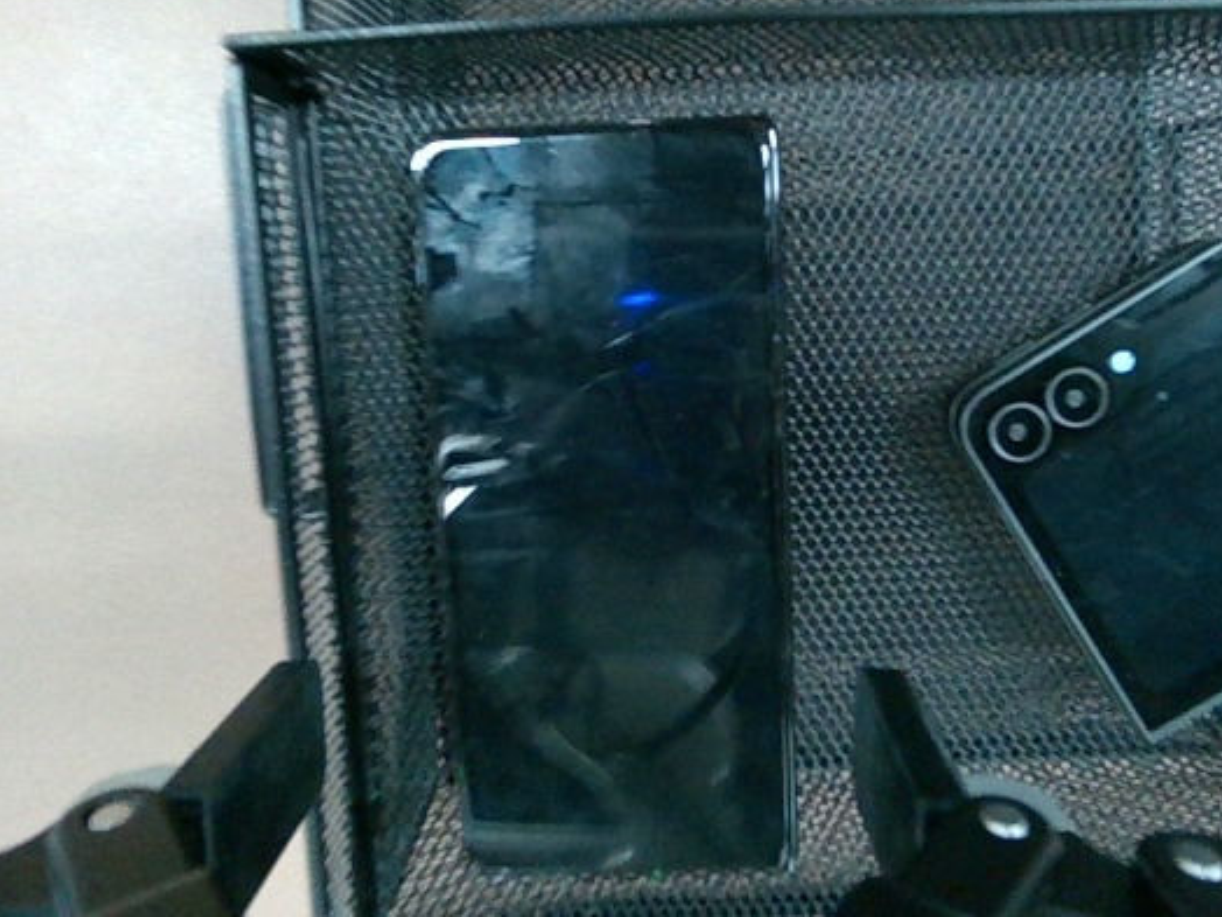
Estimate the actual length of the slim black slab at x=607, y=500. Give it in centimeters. 16.2 cm
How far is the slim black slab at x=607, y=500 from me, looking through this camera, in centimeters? 18.9 cm
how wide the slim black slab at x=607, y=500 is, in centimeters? 7.2 cm
